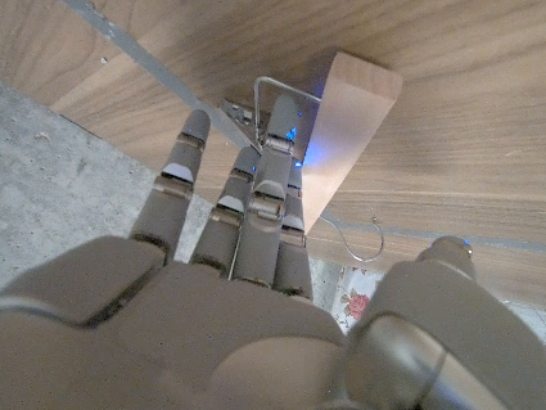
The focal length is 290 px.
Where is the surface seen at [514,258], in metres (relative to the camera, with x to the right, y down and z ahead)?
(0.229, 0.048, 0.264)

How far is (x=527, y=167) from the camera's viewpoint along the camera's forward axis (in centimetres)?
14.9

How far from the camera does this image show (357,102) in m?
0.123

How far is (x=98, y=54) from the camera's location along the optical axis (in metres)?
0.191

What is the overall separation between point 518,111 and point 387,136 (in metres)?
0.059

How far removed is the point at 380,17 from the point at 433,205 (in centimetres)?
15.7

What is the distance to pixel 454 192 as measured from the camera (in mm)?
196

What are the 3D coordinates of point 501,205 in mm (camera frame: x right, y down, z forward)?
(153, 0, 188)

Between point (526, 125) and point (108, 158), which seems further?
point (108, 158)

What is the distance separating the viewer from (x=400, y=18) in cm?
10.3

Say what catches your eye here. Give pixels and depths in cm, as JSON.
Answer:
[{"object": "small wooden block", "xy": [346, 115], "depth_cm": 13.0}]

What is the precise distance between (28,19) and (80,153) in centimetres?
18.7

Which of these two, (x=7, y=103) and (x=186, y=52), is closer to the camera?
(x=186, y=52)

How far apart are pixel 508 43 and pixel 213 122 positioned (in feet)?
0.582

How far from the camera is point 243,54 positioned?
0.146 m

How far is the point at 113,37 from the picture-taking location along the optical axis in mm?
171

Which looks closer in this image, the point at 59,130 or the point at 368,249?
the point at 59,130

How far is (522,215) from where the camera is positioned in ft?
0.629
